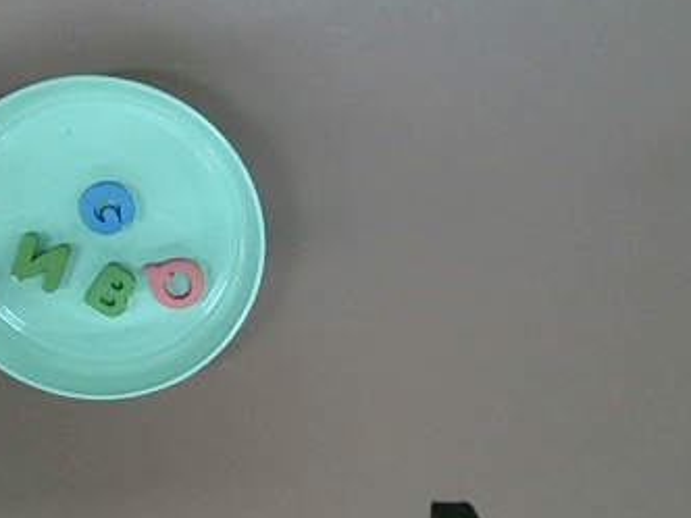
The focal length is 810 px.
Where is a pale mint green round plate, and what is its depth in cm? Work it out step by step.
Pixel: (17, 171)
Opposite edges: (95, 78), (95, 398)
Size in pixels = 398 - 78 = 320 px
Physical size ~ 19.6 cm
Depth = focal length * physical size / size in pixels = 810 * 19.6 / 320 = 49.6 cm
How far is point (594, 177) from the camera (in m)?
0.49
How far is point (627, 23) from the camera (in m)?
0.47
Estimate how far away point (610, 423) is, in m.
0.54
